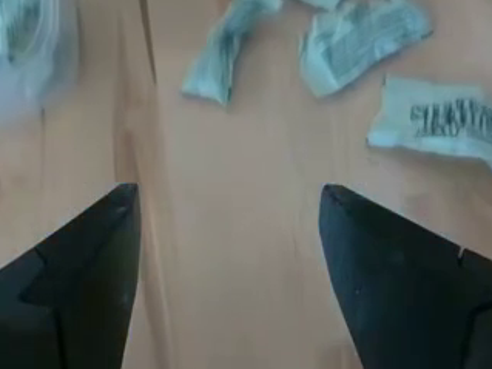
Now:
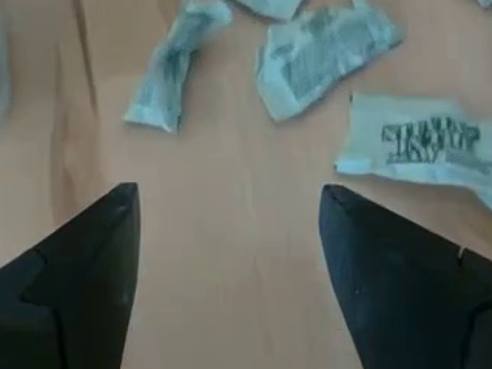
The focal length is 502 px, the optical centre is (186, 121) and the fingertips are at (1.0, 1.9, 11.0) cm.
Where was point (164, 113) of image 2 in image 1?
[217, 86]
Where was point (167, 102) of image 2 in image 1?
[220, 77]
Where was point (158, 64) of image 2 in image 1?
[213, 43]
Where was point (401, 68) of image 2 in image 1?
[432, 56]
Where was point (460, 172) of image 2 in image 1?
[478, 146]
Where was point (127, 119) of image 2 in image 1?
[183, 90]
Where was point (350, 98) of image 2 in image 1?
[384, 80]
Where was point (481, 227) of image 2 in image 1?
out of view
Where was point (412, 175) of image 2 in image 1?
[436, 147]
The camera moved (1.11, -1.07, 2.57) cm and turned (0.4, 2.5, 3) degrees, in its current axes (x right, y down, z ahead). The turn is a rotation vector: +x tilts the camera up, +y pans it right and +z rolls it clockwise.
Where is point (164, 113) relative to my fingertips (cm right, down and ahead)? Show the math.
Match in image 1: (217, 86)
Lens distortion: small
With the camera's turn undone = (217, 86) rotated by (-0.4, -2.5, -3) degrees = (193, 89)
Parallax in x = 193 - 164 = 29 px
Pixels from centre = 193 - 186 = 7 px
Depth = (focal length * move right - pixels from centre * move ahead) / parallax = (502 * 1.11 - 7 * 2.57) / 29 = (557.22 - 17.99) / 29 = 539.23 / 29 = 18.6 cm
Right of the camera = (x - centre x) * depth / focal length = (164 - 186) * 18.6 / 502 = -0.8 cm
Down from the camera = (y - centre y) * depth / focal length = (113 - 121) * 18.6 / 502 = -0.3 cm
From the fingertips = (right, down, depth) - fingertips = (-0.8, -0.3, 18.6) - (1.0, 1.9, 11.0) = (-1.8, -2.2, 7.6) cm
Between the fingers? no
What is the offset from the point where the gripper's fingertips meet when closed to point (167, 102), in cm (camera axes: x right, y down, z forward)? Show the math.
Match in image 1: (220, 77)
Lens distortion: small
With the camera's turn undone = (220, 77) rotated by (-0.4, -2.5, -3) degrees = (196, 79)
Parallax in x = 196 - 167 = 29 px
Pixels from centre = 196 - 186 = 10 px
Depth = (focal length * move right - pixels from centre * move ahead) / parallax = (502 * 1.11 - 10 * 2.57) / 29 = (557.22 - 25.7) / 29 = 531.52 / 29 = 18.3 cm
Right of the camera = (x - centre x) * depth / focal length = (167 - 186) * 18.3 / 502 = -0.7 cm
Down from the camera = (y - centre y) * depth / focal length = (102 - 121) * 18.3 / 502 = -0.7 cm
From the fingertips = (right, down, depth) - fingertips = (-0.7, -0.7, 18.3) - (1.0, 1.9, 11.0) = (-1.7, -2.6, 7.3) cm
Between the fingers? no
